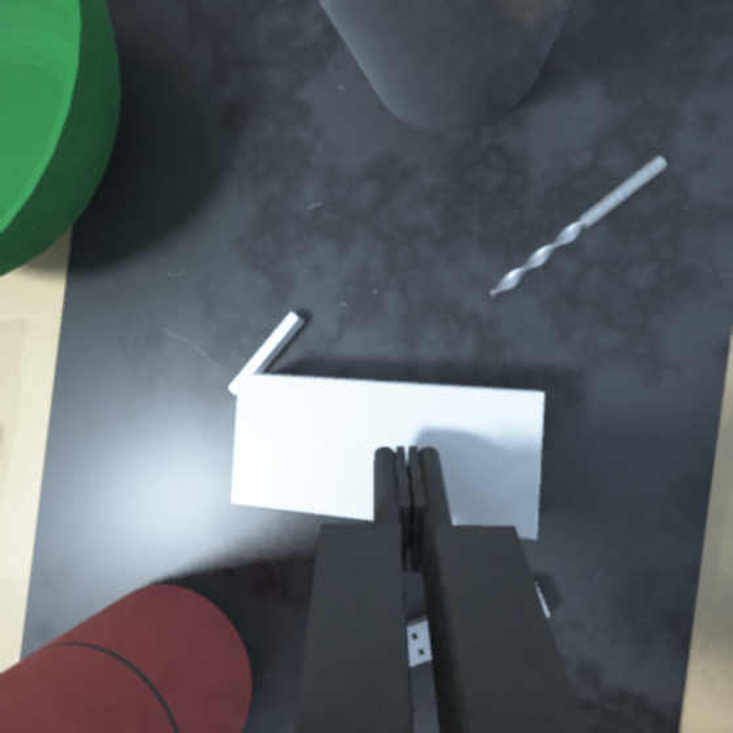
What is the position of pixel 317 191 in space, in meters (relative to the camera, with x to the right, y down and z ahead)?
(-0.018, -0.063, 0.184)

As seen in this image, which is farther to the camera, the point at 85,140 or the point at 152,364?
the point at 152,364

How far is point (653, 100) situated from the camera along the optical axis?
0.529ft

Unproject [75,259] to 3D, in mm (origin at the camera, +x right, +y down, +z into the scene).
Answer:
(-117, -43, 205)

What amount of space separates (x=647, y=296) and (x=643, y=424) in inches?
1.59

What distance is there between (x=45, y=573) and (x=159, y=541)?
5.4 centimetres

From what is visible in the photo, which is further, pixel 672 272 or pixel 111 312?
pixel 111 312

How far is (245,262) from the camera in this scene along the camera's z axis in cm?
18.9

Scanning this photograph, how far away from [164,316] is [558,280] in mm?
144

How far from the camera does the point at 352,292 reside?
18.0 centimetres

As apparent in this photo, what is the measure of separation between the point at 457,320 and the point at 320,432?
2.36 inches

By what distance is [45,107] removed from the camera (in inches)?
8.04

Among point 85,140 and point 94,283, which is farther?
point 94,283

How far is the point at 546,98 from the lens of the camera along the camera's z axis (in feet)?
0.55

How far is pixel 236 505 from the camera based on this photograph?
188mm

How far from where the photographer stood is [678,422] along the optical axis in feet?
0.52

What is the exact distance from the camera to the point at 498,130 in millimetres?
171

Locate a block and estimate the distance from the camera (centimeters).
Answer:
(344, 423), 15.5 centimeters
